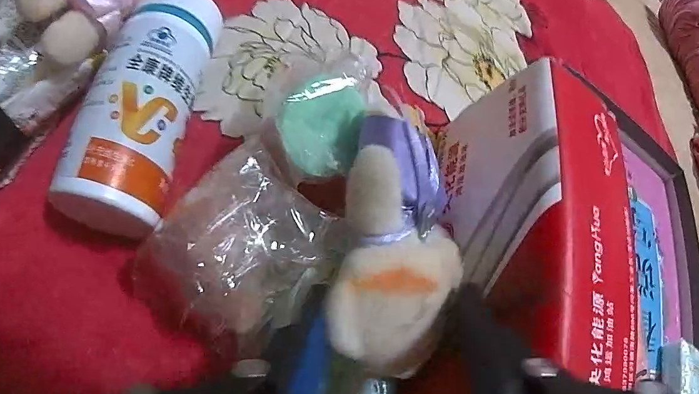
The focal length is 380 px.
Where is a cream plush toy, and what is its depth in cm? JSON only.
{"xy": [388, 295], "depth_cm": 10.9}
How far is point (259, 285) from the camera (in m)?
0.112
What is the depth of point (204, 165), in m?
0.151
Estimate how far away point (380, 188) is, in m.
0.120
